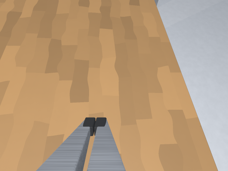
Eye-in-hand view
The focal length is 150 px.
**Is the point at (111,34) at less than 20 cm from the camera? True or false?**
False

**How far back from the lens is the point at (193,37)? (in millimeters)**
Depth: 1841 mm.

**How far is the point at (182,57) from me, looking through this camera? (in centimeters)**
164.5 cm.

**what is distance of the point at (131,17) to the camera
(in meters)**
That's 0.409 m.

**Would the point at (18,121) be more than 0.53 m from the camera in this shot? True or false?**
False

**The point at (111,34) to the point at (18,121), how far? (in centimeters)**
I get 27.2 cm.

